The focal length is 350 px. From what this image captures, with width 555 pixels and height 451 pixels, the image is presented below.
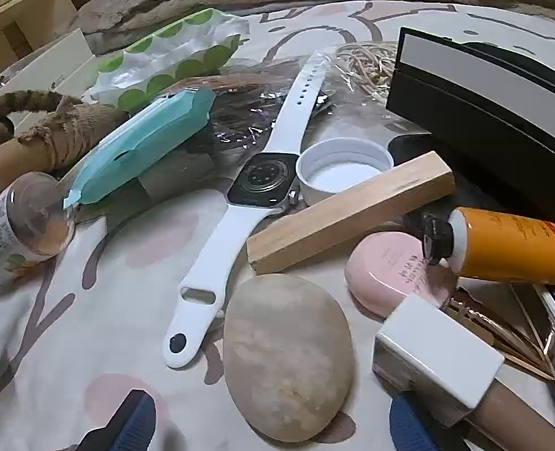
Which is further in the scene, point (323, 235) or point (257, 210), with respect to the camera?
point (257, 210)

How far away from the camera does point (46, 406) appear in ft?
0.414

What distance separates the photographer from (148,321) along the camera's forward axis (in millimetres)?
149

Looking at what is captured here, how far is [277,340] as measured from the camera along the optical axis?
0.111 meters

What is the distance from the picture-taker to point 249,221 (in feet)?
0.561

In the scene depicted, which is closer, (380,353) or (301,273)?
(380,353)

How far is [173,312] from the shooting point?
14.9cm

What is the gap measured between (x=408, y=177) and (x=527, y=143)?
0.054 meters

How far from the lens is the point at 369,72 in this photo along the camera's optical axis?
21.1cm

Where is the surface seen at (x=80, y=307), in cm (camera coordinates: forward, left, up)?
(16.7, 10.9, -4.1)

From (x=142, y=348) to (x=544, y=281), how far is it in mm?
166

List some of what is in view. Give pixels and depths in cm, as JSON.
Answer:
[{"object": "smooth beige stone", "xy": [289, 355], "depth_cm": 10.7}, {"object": "white smartwatch", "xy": [255, 180], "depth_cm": 18.7}, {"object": "jar", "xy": [17, 224], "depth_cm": 18.8}, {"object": "wooden block", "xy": [350, 219], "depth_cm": 14.1}, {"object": "white-capped tube", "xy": [440, 360], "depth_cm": 8.5}, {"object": "pink case", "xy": [394, 264], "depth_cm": 12.4}]

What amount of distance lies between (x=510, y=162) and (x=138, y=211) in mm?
207

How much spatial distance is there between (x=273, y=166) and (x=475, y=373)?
145mm

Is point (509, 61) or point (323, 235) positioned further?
point (509, 61)

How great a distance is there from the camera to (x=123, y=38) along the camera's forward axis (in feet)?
2.113

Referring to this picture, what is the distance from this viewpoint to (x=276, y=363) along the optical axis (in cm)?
10.6

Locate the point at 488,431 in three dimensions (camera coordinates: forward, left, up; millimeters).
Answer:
(77, -65, -58)
